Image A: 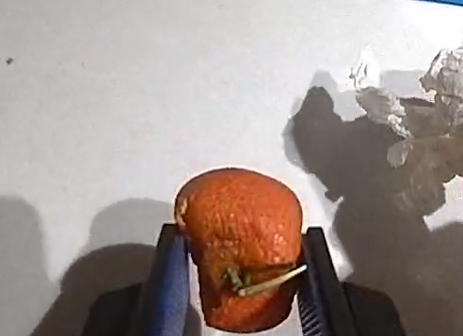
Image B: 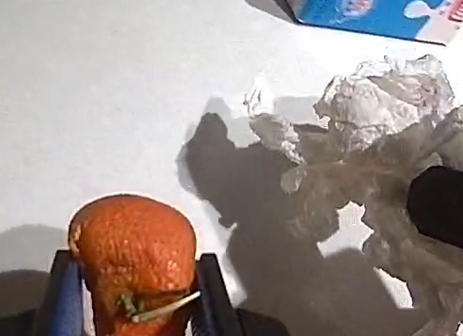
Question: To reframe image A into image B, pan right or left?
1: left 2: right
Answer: 2

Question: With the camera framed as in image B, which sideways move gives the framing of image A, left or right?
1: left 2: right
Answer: 1

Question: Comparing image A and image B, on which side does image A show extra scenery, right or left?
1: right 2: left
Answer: 2

